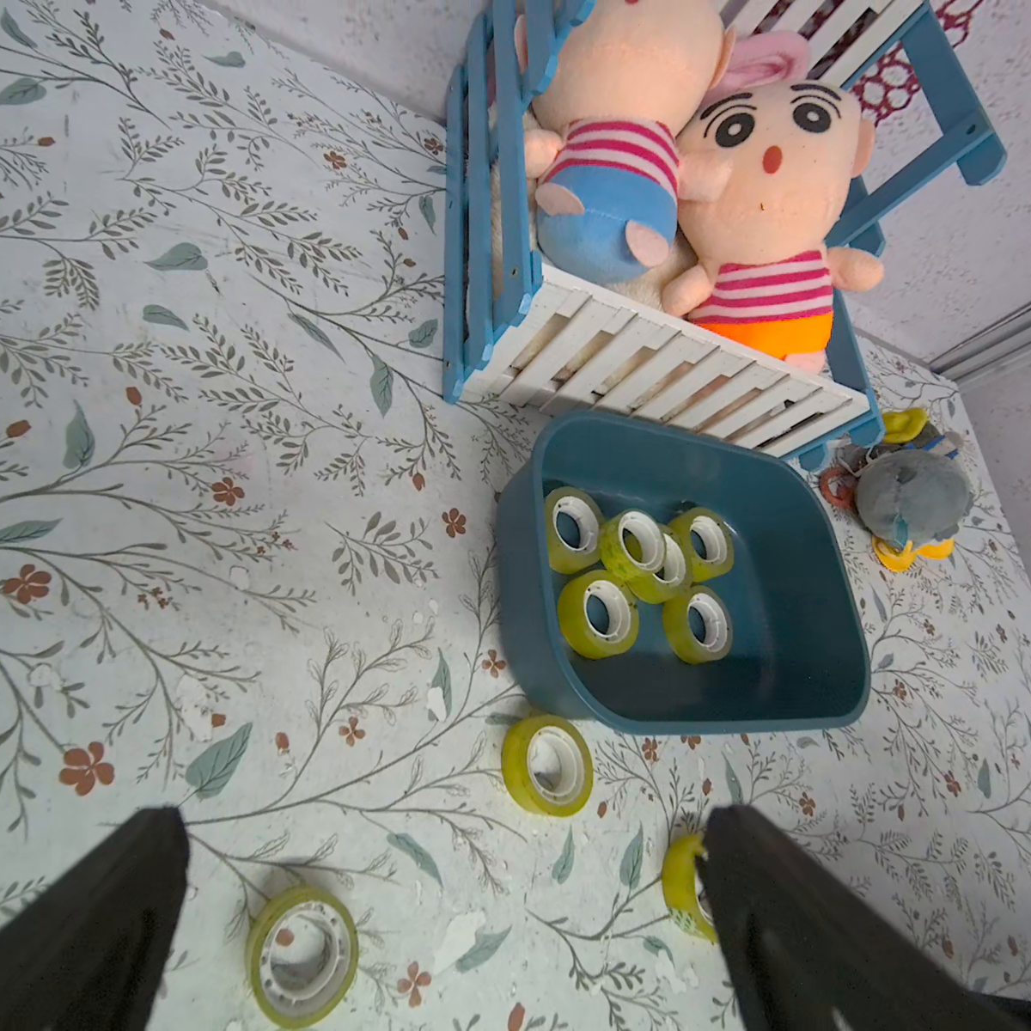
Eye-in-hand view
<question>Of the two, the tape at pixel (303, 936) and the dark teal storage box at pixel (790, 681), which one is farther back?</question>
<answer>I'd go with the dark teal storage box.</answer>
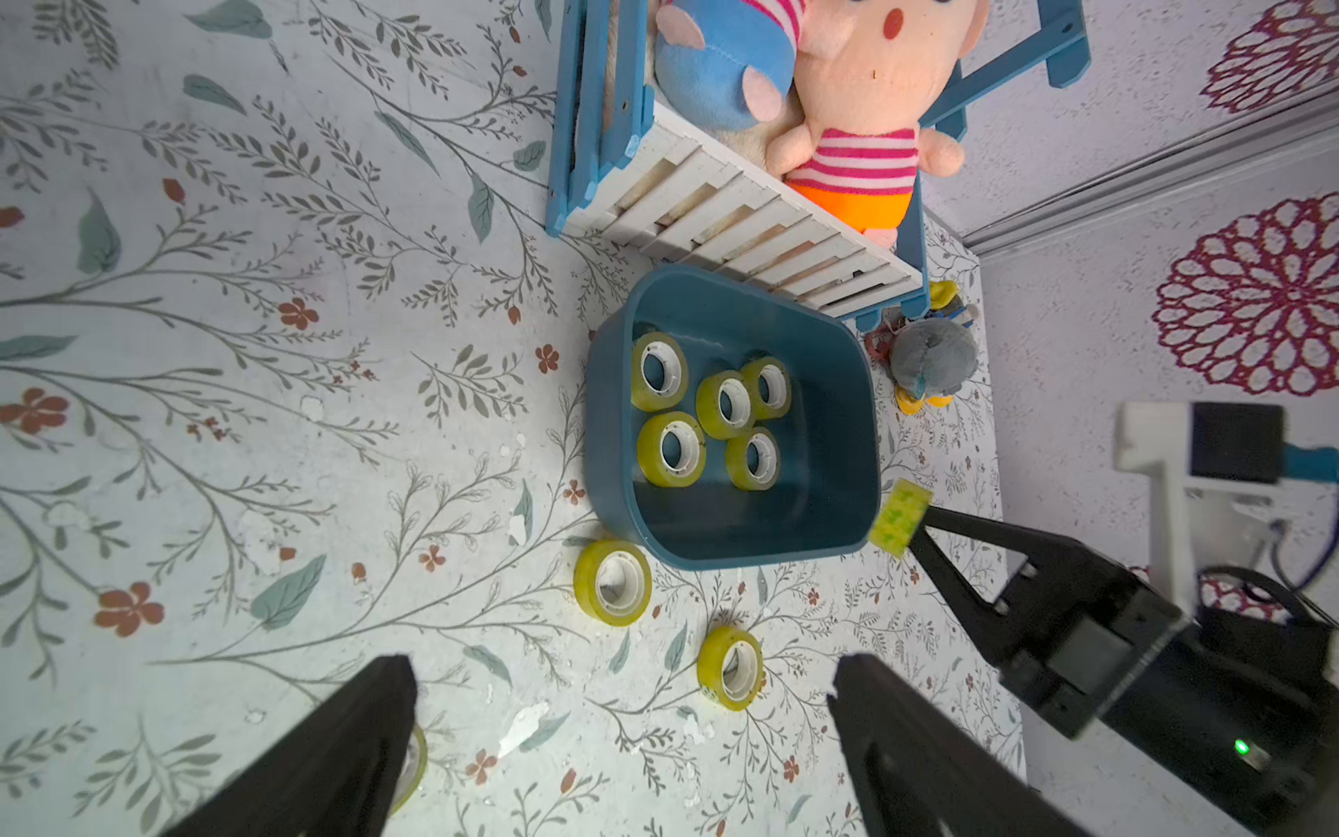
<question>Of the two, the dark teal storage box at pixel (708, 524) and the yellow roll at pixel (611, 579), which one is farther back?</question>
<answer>I'd go with the dark teal storage box.</answer>
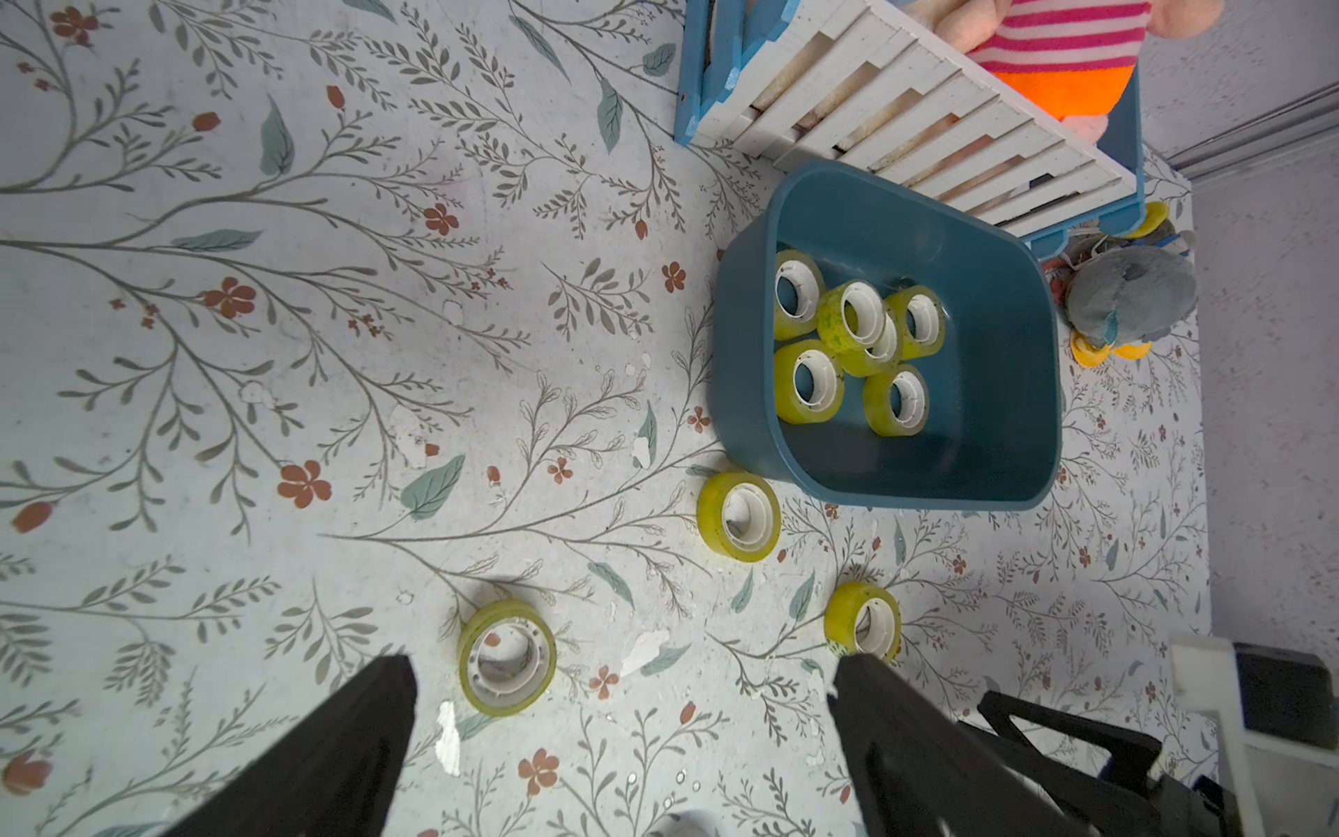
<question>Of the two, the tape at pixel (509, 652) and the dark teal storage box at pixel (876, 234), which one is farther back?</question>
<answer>I'd go with the dark teal storage box.</answer>
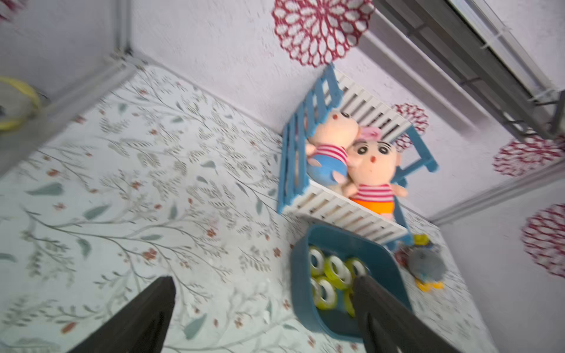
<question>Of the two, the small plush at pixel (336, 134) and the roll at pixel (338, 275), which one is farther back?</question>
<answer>I'd go with the small plush.</answer>
